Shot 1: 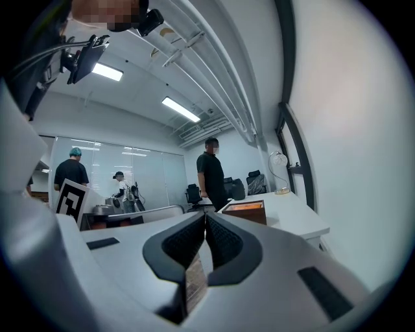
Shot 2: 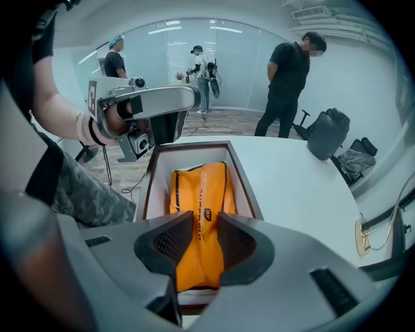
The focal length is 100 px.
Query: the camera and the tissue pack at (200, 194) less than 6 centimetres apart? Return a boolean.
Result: false
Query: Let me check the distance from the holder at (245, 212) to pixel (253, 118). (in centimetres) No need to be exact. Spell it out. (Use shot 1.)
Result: one hundred ninety-five centimetres
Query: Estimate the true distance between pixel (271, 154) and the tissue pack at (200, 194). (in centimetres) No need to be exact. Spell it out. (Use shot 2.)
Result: thirty centimetres
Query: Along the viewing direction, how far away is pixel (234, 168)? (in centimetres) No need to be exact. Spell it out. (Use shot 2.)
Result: fourteen centimetres
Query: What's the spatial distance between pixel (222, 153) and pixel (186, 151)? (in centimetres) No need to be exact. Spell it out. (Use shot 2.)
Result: six centimetres
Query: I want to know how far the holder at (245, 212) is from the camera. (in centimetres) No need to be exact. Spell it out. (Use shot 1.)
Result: forty centimetres
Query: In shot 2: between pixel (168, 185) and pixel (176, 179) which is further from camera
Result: pixel (168, 185)
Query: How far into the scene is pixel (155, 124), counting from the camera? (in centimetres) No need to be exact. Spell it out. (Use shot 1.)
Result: three hundred forty-five centimetres
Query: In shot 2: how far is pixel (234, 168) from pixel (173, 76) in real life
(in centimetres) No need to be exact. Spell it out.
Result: three hundred one centimetres
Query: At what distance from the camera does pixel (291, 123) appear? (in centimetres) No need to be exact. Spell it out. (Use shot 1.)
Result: ninety-one centimetres
